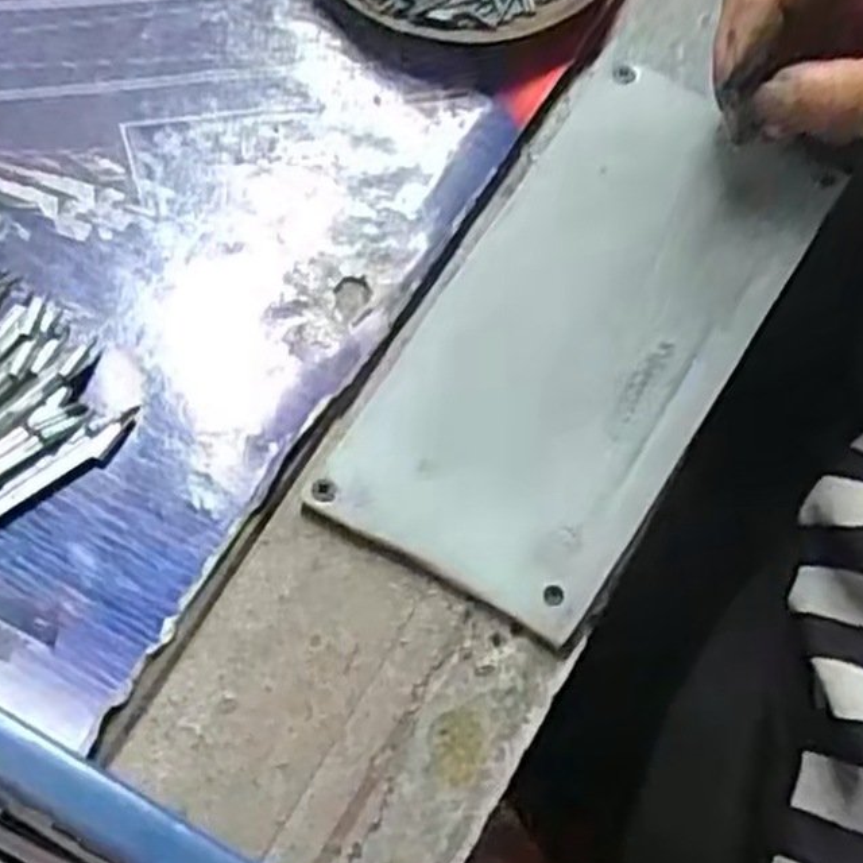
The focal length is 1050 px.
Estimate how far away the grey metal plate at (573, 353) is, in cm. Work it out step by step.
Opposite edges: (714, 104), (421, 567)
Actual size ≈ 18.1 cm
Size in pixels = sqrt((714 - 421)^2 + (567 - 104)^2) = 548 px
Distance from the camera = focal length * actual size / size in pixels = 1050 * 18.1 / 548 = 34.7 cm
